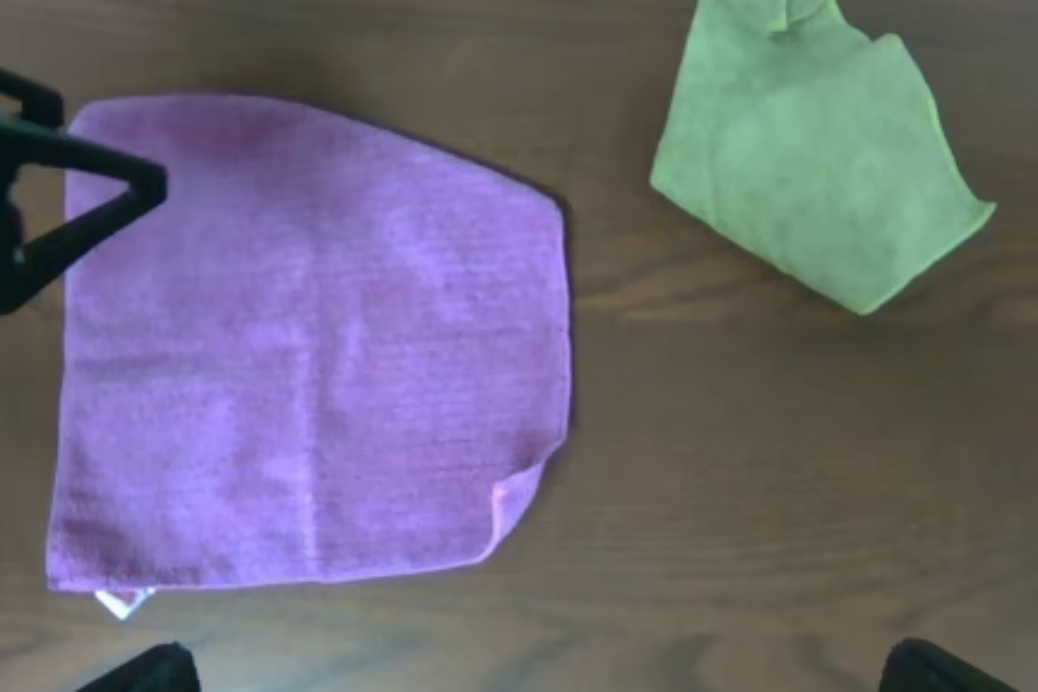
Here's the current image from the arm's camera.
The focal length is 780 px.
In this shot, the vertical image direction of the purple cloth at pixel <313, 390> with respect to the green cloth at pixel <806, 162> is down.
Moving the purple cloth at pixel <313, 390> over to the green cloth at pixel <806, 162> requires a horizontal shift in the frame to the right.
